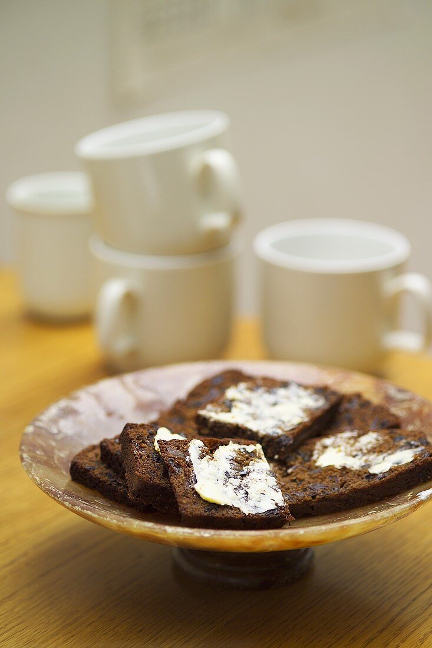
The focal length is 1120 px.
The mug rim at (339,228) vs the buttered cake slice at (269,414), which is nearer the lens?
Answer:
Should be the buttered cake slice.
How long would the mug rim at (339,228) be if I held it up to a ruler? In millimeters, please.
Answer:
I'd put the mug rim at (339,228) at 96 millimeters.
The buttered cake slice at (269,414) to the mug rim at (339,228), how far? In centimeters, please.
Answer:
My estimate is 22.1 centimeters.
